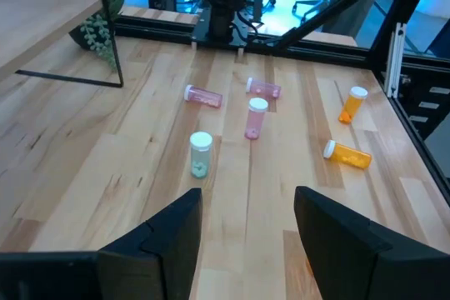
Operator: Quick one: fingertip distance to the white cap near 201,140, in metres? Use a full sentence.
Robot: Measured from the fingertips, the white cap near 201,140 is 0.214m away.
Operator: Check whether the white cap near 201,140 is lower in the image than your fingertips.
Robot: No.
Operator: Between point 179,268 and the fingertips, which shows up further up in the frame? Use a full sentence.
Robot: The fingertips are further up in the frame.
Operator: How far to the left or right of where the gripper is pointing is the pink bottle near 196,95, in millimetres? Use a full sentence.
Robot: Relative to the jaws, the side-to-side position of the pink bottle near 196,95 is 58mm to the left.
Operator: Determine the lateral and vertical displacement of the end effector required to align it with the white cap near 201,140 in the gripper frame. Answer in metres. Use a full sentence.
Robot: The sideways and vertical offset from the gripper's axis to the white cap near 201,140 is 0.037m to the left and 0.040m down.
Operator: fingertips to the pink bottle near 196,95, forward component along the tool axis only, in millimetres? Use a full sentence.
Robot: The pink bottle near 196,95 lies ahead of the gripper tips, along the gripper axis, by 370mm.
